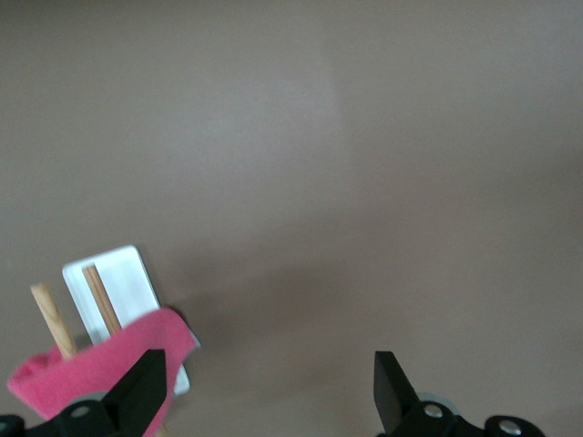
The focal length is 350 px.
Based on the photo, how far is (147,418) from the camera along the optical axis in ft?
0.424

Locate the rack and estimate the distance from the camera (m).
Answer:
(119, 283), 0.506 m

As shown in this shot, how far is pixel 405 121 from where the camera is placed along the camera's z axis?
53.7 centimetres

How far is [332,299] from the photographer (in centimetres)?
55.7

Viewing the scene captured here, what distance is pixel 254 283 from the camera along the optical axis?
0.537m

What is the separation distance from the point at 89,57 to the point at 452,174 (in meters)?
0.551

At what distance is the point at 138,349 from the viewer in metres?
0.392

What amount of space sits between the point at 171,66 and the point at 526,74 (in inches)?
21.30

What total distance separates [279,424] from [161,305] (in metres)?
0.273

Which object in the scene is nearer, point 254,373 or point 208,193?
point 208,193

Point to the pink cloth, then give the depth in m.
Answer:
[100,368], 0.353 m

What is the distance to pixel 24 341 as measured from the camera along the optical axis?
1.644ft

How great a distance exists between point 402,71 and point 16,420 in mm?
566

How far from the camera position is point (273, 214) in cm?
52.7

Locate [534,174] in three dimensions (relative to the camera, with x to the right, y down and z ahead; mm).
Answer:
(397, -80, 579)

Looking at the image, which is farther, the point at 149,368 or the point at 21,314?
the point at 21,314

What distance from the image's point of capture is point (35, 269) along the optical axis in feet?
1.612

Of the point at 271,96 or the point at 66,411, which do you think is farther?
the point at 271,96

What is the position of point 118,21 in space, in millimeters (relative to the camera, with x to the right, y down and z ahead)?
(-234, -268, 466)
